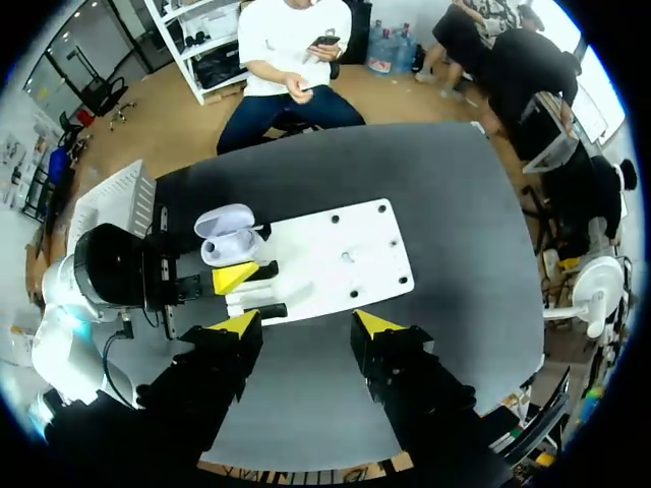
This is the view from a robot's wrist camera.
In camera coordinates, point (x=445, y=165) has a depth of 38 centimetres.
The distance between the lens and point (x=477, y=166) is 37 centimetres.
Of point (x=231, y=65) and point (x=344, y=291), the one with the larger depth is point (x=231, y=65).
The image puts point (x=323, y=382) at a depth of 28 centimetres.
